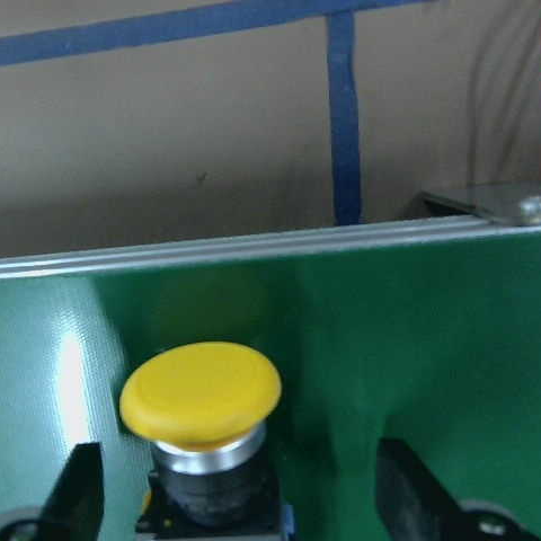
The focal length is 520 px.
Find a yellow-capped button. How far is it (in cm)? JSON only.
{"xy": [200, 395], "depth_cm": 12.7}
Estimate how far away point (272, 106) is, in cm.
19.7
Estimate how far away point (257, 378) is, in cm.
13.0
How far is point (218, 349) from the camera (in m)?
0.140
